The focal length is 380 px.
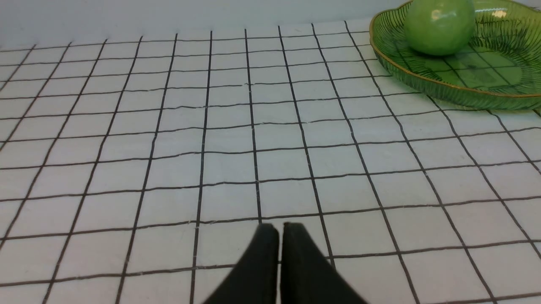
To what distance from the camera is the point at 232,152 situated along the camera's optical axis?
1.126 feet

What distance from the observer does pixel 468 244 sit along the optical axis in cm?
26.7

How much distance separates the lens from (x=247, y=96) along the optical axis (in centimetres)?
40.8

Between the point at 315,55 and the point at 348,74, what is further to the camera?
the point at 315,55

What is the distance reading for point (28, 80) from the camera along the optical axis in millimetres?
441

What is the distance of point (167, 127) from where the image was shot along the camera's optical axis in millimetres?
371

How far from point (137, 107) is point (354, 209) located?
246mm

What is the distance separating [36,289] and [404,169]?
11.24 inches

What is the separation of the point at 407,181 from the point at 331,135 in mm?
81

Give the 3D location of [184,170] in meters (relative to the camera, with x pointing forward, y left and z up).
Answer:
(0.327, 0.075, -0.012)

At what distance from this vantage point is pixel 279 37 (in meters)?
0.505

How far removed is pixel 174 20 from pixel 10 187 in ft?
0.963

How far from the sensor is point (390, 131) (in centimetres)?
35.9

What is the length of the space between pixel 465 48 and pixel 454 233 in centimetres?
28.9

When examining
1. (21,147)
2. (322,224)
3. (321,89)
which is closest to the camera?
(322,224)

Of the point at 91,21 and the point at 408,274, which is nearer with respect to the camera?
the point at 408,274

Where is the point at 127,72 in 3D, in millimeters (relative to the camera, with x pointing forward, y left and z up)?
(449, 169, 98)

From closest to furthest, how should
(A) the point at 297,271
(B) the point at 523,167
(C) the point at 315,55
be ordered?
(A) the point at 297,271 < (B) the point at 523,167 < (C) the point at 315,55

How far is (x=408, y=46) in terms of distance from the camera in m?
0.476

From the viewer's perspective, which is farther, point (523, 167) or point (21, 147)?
point (21, 147)

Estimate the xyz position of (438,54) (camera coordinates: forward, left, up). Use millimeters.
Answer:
(449, -195, 120)

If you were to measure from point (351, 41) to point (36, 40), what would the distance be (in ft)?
1.355

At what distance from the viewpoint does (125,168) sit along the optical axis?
0.331 metres
